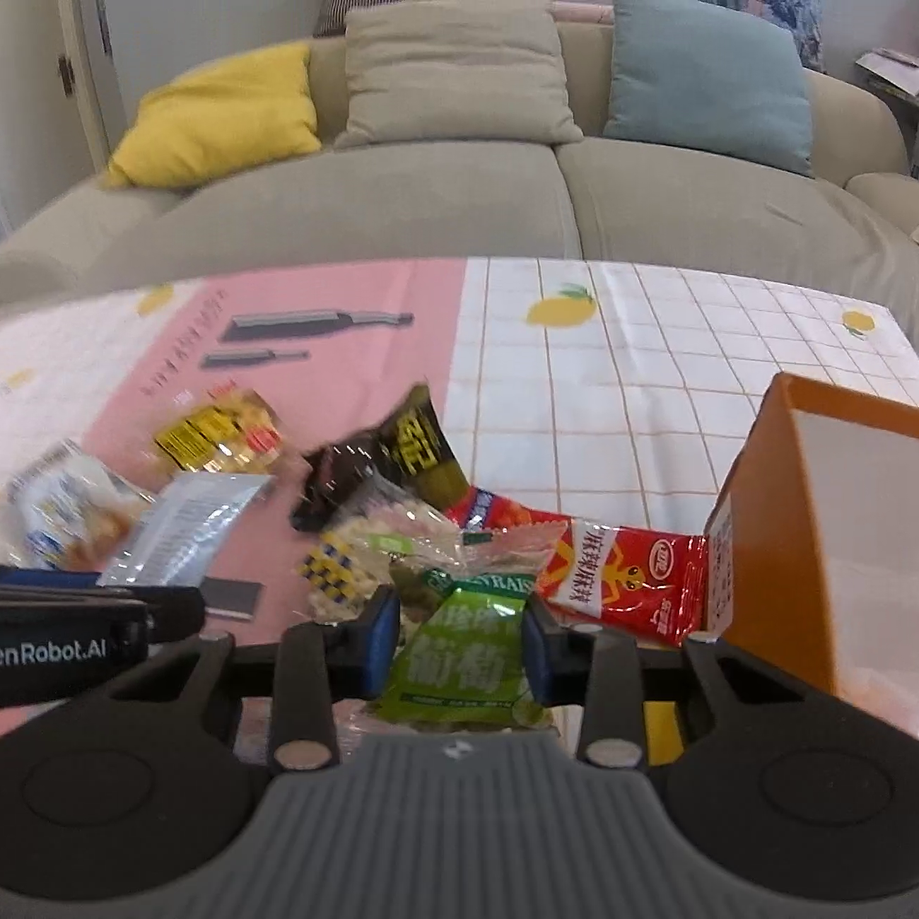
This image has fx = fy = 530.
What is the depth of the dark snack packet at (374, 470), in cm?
28.2
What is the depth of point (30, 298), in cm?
60.9
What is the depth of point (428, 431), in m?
0.26
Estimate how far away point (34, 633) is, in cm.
7.1
